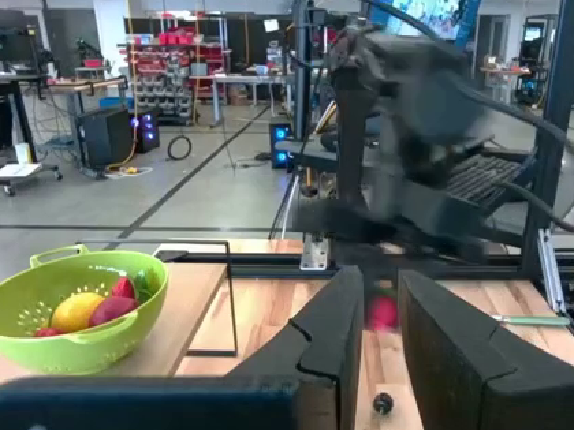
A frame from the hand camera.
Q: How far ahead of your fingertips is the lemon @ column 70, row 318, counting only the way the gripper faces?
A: 0.234m.
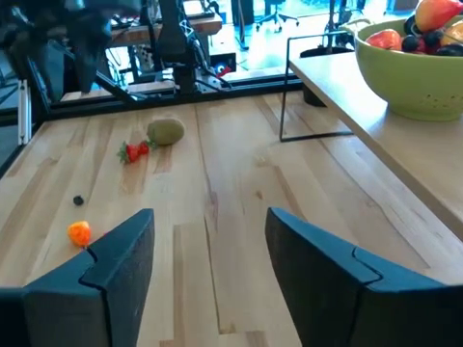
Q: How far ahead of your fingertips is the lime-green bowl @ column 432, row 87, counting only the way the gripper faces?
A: 0.160m.
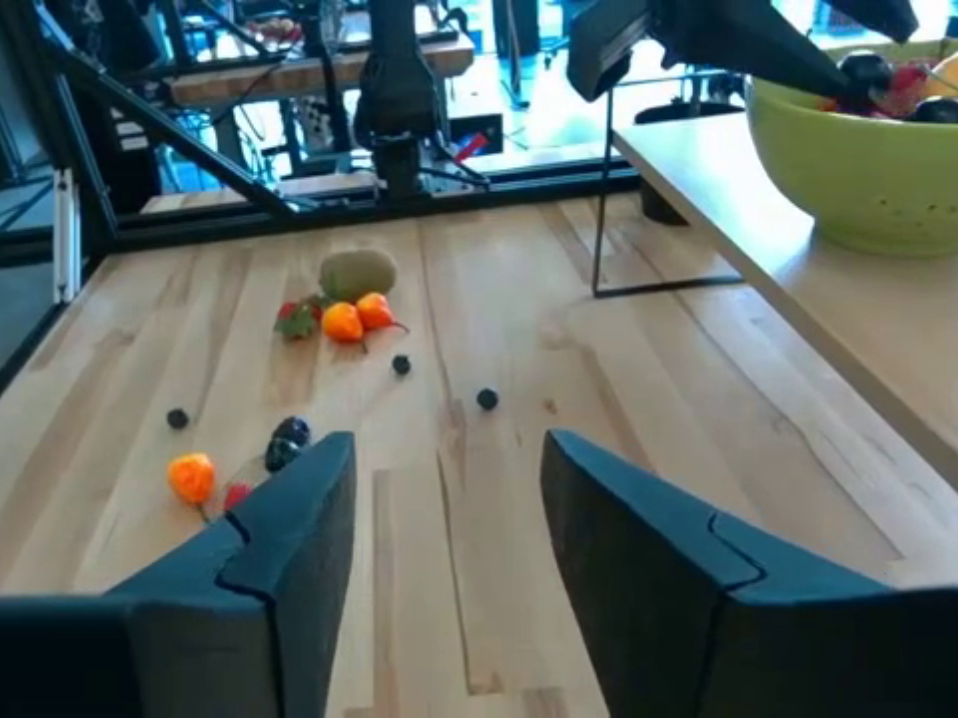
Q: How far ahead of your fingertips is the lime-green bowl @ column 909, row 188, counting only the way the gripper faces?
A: 0.159m.
